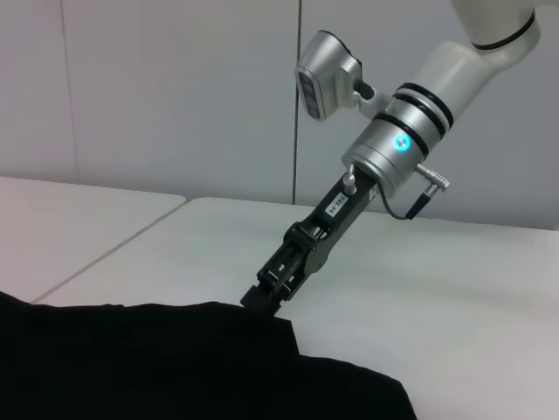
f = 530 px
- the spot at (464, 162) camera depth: 77 cm
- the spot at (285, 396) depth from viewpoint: 36 cm
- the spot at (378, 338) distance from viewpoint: 46 cm
